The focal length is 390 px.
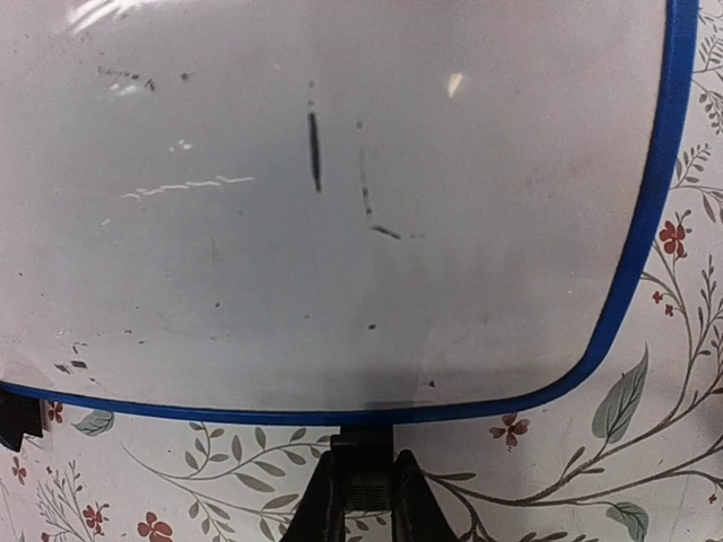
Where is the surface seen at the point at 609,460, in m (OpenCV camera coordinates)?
(0.078, 0.061, 0.095)

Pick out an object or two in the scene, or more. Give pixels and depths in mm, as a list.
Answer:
- small dark eraser block (364, 452): 87 mm
- short black stroke (314, 150): 61 mm
- whiteboard (340, 248): 72 mm

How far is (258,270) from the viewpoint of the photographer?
7.6cm

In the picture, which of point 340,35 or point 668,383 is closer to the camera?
point 340,35

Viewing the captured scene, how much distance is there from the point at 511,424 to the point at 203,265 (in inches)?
3.69

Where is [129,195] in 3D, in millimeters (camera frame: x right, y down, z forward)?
(-47, -15, 66)

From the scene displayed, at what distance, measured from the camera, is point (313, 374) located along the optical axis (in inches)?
3.73

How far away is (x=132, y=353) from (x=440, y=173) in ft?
0.320

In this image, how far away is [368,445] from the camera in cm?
8.8

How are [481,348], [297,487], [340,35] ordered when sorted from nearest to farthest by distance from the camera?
[340,35] < [481,348] < [297,487]

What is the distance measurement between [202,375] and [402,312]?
0.060m

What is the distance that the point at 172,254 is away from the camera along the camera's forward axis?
2.95 inches

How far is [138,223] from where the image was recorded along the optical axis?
0.070 metres

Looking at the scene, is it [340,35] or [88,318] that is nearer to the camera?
[340,35]

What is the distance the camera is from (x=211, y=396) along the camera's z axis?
10.5cm

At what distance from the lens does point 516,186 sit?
0.062 metres

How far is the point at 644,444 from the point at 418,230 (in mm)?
107

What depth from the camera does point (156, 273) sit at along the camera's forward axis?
79 millimetres
